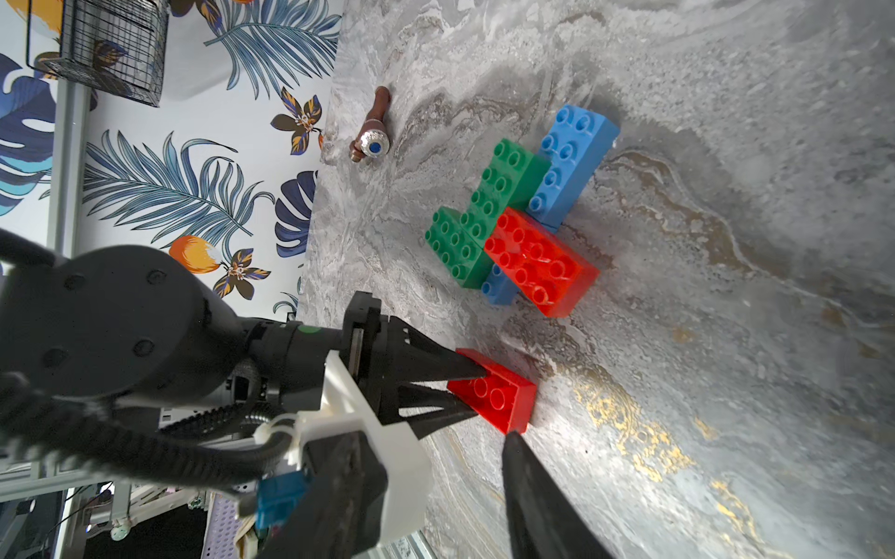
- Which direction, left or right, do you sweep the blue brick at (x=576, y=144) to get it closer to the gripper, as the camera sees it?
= left
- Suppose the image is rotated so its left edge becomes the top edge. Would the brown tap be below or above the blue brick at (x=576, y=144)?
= above
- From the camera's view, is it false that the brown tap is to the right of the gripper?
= yes
